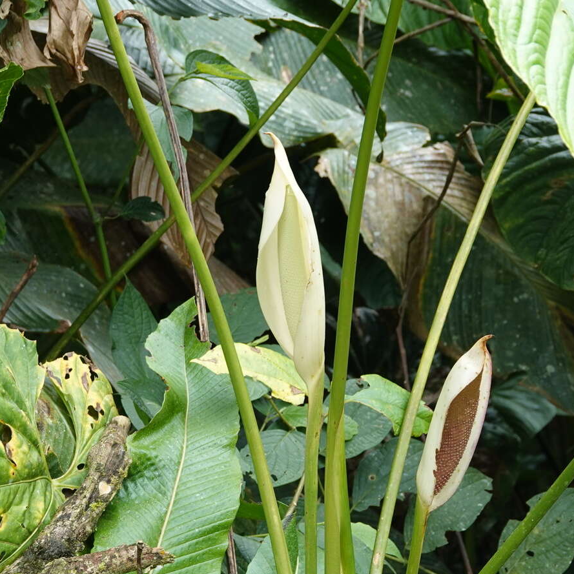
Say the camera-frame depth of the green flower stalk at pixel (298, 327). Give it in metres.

About 1.101m

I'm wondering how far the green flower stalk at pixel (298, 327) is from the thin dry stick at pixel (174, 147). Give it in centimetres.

About 37.1cm

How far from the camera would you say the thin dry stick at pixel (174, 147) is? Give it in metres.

About 1.371m

